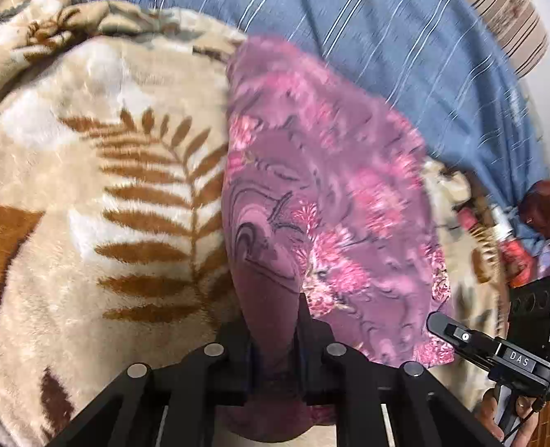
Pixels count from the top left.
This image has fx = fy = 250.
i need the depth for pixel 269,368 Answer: 3.3 in
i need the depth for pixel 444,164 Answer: 18.8 in
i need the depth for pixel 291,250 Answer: 4.0 in
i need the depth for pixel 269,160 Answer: 4.8 in
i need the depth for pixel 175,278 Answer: 4.8 in
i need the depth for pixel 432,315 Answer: 6.7 in
